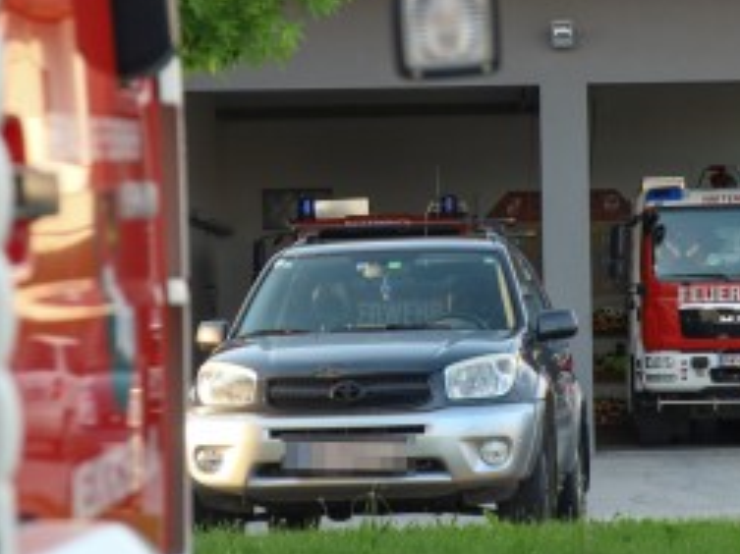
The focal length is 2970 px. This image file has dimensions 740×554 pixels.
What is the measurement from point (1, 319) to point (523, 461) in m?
12.7

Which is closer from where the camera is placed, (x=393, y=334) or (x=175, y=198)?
(x=175, y=198)

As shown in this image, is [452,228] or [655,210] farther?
[655,210]

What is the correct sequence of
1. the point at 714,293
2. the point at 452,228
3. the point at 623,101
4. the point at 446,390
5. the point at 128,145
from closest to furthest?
the point at 128,145 < the point at 446,390 < the point at 452,228 < the point at 714,293 < the point at 623,101

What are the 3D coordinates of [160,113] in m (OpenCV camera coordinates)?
(-0.30, -0.23, 4.25)

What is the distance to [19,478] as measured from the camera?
294cm

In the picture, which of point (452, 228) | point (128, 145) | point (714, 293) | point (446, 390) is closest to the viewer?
point (128, 145)

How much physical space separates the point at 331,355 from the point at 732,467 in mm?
12655

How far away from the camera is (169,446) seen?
13.8 feet

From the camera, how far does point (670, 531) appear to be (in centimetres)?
1376

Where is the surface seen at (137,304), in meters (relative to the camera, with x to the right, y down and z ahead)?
(-0.30, 0.04, 3.85)

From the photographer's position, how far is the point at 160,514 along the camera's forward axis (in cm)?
401

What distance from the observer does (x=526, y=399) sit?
608 inches

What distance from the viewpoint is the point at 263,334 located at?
643 inches

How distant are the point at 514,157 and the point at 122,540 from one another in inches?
1544

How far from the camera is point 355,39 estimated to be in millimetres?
32549

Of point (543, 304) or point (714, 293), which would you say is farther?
point (714, 293)

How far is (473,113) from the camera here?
42040 mm

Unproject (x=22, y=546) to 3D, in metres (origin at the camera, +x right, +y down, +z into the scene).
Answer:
(-0.34, 0.26, 2.89)

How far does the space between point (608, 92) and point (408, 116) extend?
9.48ft

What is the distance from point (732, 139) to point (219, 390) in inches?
1056

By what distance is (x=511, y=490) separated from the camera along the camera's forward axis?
50.2 ft

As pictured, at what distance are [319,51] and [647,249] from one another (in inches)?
184
